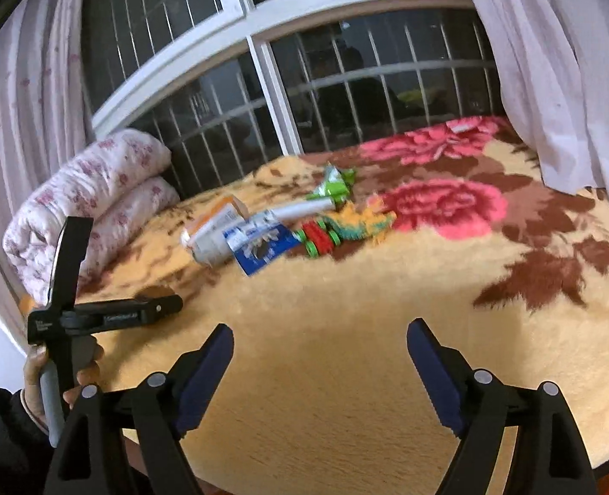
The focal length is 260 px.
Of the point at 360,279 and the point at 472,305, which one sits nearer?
the point at 472,305

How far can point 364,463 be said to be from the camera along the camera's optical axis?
0.093m

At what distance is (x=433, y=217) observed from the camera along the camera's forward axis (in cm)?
30.0

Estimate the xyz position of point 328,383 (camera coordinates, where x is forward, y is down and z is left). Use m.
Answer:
(0.139, 0.080, -0.013)

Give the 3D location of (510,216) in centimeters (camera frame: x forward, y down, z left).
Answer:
(25.2, -4.2, -25.5)

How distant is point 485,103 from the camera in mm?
561

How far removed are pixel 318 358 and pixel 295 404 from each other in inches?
1.40

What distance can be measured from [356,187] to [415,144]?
0.819ft

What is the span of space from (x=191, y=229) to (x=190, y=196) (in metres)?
0.767

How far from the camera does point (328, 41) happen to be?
1.968 feet

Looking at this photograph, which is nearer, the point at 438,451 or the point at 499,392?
the point at 499,392

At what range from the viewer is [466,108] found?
594 mm

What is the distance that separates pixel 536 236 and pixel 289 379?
0.292 m

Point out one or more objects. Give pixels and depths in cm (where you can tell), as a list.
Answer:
- rolled pink-flowered quilt [92, 201]
- yellow flowered blanket [361, 324]: 17.9 cm
- green wrapper [333, 184]: 39.4 cm
- blue packet [263, 248]: 32.5 cm
- barred window [318, 90]
- grey-white tube [295, 209]: 39.2 cm

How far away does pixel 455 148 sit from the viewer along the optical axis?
0.465m

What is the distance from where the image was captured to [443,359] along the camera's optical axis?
0.078 m

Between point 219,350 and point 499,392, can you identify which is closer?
point 499,392

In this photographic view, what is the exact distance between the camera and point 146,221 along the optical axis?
2.255 ft
